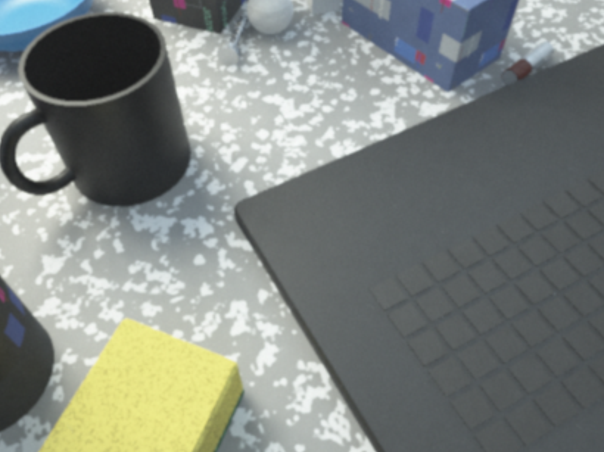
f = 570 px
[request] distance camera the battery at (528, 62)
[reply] 0.454 metres
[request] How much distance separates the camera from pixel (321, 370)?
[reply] 0.323 metres
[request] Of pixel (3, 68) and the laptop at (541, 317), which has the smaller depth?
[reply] the laptop at (541, 317)
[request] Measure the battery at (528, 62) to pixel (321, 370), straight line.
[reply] 0.297 metres
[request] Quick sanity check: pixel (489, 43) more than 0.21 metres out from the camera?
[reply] yes
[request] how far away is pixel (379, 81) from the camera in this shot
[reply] 0.464 metres
